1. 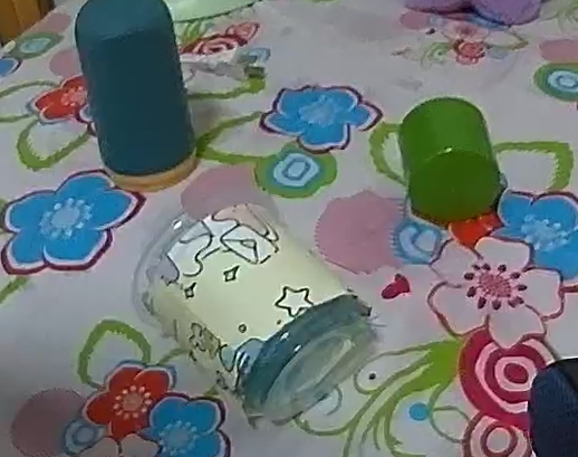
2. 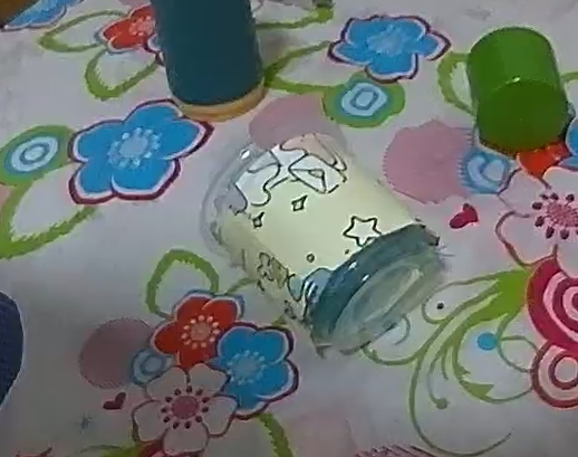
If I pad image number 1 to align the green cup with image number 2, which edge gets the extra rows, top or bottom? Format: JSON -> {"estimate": "bottom"}
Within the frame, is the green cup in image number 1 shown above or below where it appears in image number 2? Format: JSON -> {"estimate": "below"}
